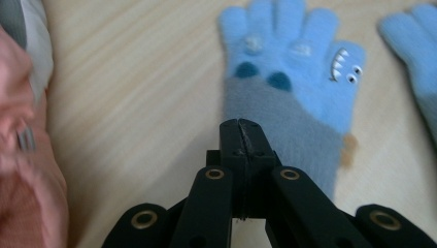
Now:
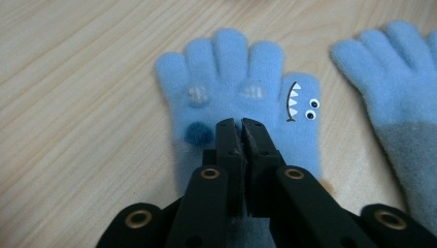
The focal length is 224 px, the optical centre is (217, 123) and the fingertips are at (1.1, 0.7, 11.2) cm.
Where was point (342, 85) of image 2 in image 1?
[387, 57]
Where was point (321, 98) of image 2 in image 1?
[364, 67]
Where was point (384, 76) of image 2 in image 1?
[433, 49]
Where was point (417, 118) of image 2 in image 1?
out of view
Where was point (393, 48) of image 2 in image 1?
out of view
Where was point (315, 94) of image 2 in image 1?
[359, 62]
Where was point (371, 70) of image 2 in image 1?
[419, 43]
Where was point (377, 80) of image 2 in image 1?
[425, 52]
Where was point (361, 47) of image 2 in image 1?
[411, 20]
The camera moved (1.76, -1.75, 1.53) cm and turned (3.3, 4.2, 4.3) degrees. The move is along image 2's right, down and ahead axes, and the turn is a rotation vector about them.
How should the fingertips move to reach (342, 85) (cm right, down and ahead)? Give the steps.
Same point in image 1: (387, 57)
Lens distortion: small
Without the rotation = (387, 57) rotated by (-3.3, -4.2, -4.3) degrees = (356, 63)
Disparity in y = 63 - 85 = -22 px
Pixels from centre = 63 - 123 = -60 px
Depth = (focal length × move down - pixels from centre × move ahead) / disparity = (224 × (-1.75) - (-60) × 1.53) / (-22) = (-392 - (-91.8)) / (-22) = -300.2 / (-22) = 13.6 cm
Right of the camera = (x - centre x) × depth / focal length = (342 - 217) × 13.6 / 224 = 7.6 cm
Down from the camera = (y - centre y) × depth / focal length = (85 - 123) × 13.6 / 224 = -2.3 cm
From the fingertips = (right, down, depth) - fingertips = (7.6, -2.3, 13.6) - (1.1, 0.7, 11.2) = (6.5, -3.0, 2.4) cm
If I closed now, would that point be between the fingertips? no
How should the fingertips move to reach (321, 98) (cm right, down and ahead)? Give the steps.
Same point in image 1: (364, 67)
Lens distortion: small
Without the rotation = (364, 67) rotated by (-3.3, -4.2, -4.3) degrees = (336, 73)
Disparity in y = 73 - 98 = -25 px
Pixels from centre = 73 - 123 = -50 px
Depth = (focal length × move down - pixels from centre × move ahead) / disparity = (224 × (-1.75) - (-50) × 1.53) / (-25) = (-392 - (-76.5)) / (-25) = -315.5 / (-25) = 12.6 cm
Right of the camera = (x - centre x) × depth / focal length = (321 - 217) × 12.6 / 224 = 5.8 cm
Down from the camera = (y - centre y) × depth / focal length = (98 - 123) × 12.6 / 224 = -1.4 cm
From the fingertips = (right, down, depth) - fingertips = (5.8, -1.4, 12.6) - (1.1, 0.7, 11.2) = (4.7, -2.1, 1.4) cm
If I closed now, would that point be between the fingertips? no
